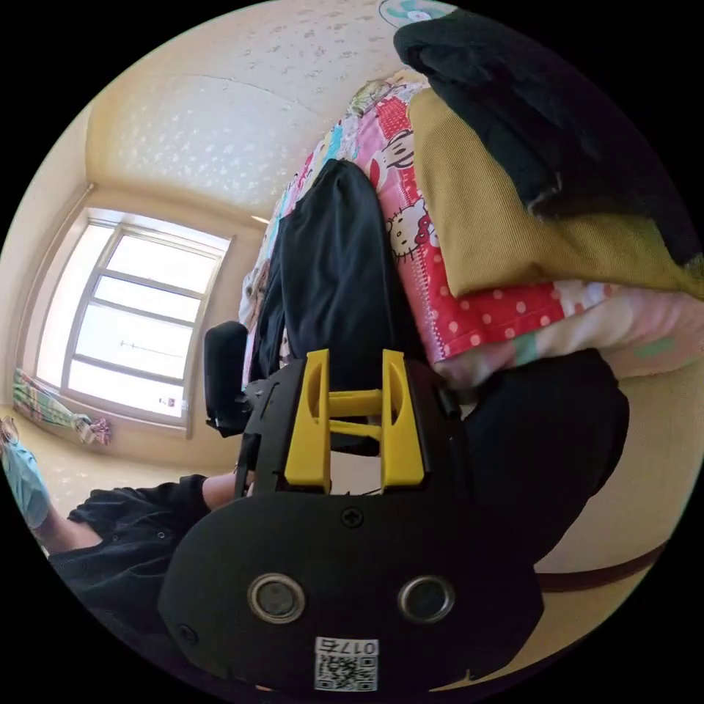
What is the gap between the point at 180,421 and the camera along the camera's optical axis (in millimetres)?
1451

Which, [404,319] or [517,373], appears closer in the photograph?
[517,373]

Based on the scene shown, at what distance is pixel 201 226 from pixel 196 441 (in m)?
2.121

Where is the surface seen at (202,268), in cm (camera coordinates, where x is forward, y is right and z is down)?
(173.2, -162.9, -98.7)

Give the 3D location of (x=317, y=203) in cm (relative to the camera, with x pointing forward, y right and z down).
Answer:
(49.9, -10.7, -46.3)

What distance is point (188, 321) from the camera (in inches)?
63.21

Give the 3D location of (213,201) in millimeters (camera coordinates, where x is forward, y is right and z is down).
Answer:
(1450, -1472, -1659)

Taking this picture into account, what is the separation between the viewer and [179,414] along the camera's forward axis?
1.458m

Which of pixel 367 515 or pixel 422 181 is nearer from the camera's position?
pixel 367 515

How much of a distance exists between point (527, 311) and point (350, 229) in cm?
31.3

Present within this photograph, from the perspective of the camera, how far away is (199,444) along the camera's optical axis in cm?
143.6

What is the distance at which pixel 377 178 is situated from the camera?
1.029 ft

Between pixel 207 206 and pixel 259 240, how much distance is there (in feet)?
2.491

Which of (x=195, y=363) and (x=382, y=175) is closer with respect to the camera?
(x=382, y=175)

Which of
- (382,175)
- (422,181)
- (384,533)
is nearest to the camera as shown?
(384,533)

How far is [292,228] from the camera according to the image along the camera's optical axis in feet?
1.771

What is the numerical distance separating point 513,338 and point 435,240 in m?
0.118

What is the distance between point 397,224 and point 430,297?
0.123 meters

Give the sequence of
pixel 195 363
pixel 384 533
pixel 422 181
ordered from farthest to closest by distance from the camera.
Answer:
1. pixel 195 363
2. pixel 422 181
3. pixel 384 533

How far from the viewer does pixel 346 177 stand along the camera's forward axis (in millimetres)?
430

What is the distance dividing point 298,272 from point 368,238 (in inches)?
9.75

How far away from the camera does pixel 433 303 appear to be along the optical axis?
179 mm

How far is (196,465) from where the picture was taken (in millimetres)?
1379
